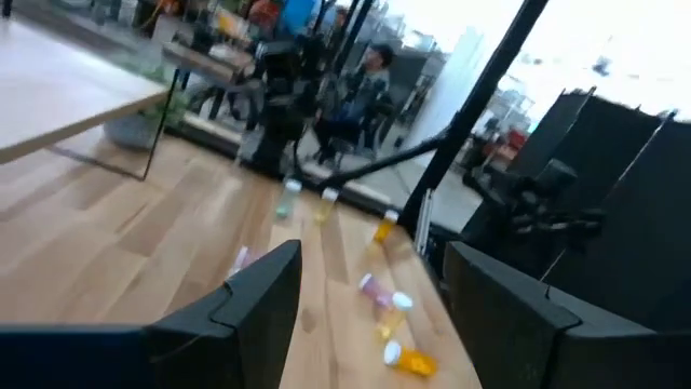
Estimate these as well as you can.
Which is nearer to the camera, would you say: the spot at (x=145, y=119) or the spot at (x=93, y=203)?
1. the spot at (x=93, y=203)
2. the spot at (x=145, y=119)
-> 1
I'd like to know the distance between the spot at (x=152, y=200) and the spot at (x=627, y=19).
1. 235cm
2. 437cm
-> 2
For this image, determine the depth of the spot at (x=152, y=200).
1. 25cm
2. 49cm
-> 2
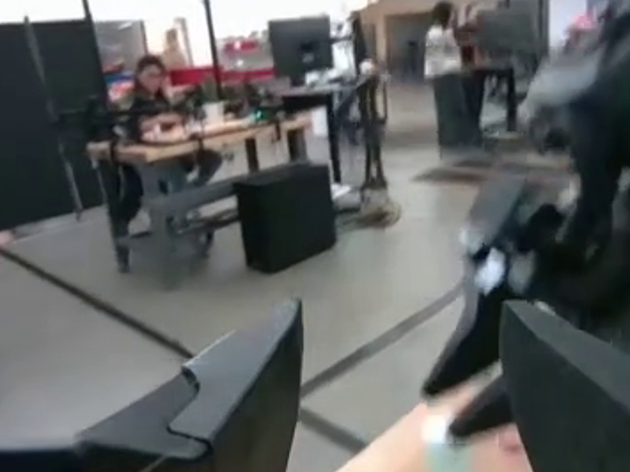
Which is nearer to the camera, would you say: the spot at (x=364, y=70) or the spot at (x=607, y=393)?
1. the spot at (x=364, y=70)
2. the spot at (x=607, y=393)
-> 2
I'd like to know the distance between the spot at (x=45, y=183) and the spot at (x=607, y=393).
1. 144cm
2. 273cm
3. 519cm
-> 3
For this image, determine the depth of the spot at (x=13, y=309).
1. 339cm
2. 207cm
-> 1
